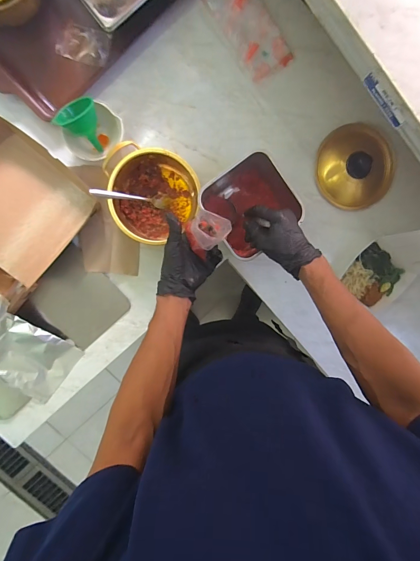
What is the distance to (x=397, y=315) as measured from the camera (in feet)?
2.286

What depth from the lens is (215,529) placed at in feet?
0.680

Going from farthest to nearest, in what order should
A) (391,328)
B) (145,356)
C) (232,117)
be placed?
(391,328) → (232,117) → (145,356)

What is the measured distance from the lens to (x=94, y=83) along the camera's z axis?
0.628 metres

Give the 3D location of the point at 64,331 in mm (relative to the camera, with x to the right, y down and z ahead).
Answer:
(-322, 115, 660)

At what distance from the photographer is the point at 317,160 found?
25.54 inches

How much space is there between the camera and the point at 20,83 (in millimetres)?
611

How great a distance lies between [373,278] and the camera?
0.655 m

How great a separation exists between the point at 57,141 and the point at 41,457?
155.9 centimetres

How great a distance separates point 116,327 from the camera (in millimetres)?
668

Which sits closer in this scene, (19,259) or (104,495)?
(104,495)

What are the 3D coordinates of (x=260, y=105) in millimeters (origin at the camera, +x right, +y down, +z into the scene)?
(107, -364, 635)

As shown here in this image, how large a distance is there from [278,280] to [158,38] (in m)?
0.553

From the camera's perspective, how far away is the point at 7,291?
629 millimetres

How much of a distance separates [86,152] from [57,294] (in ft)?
1.001

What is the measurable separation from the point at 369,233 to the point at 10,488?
79.64 inches

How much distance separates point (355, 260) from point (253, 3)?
55.3cm

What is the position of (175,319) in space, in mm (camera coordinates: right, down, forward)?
(-54, 64, 474)

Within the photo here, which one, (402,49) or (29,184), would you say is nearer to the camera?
(402,49)

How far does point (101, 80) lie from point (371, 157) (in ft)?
1.896

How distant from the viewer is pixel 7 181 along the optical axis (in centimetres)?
61.0

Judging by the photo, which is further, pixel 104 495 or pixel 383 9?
pixel 383 9

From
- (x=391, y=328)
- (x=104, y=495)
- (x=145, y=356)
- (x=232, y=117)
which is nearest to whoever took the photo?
(x=104, y=495)
